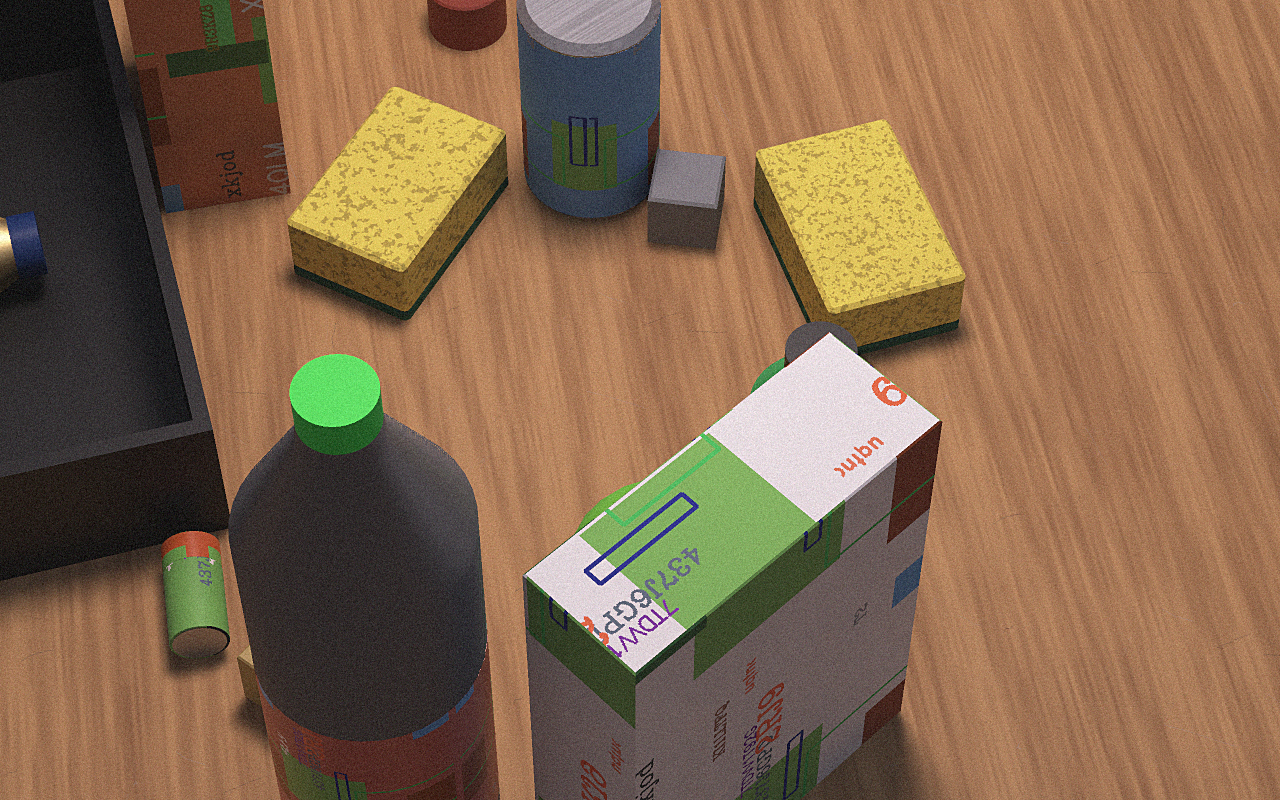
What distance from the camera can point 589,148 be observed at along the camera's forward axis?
4.490 ft

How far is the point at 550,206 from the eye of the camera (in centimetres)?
141.3

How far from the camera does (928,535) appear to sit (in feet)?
4.288

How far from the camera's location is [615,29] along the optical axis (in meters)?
1.323

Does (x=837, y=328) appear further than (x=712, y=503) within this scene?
Yes

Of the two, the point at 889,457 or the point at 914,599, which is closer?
the point at 889,457

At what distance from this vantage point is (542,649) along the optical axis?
107.1 cm

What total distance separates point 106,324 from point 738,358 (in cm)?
29.7

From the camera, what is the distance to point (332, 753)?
1.078m

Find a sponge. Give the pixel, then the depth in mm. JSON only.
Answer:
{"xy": [858, 236], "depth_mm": 1357}

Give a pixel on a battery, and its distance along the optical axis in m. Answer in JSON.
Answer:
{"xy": [194, 595], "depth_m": 1.257}

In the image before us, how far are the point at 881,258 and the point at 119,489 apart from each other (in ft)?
1.188

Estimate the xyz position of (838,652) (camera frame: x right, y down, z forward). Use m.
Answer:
(0.078, 0.099, 1.152)

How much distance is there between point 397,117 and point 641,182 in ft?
0.397

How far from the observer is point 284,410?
1347 mm

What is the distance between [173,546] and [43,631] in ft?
0.224

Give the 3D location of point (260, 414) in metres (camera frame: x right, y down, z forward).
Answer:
(-0.175, 0.007, 1.346)

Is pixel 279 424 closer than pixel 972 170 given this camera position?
Yes

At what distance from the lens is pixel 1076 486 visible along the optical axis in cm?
132.3
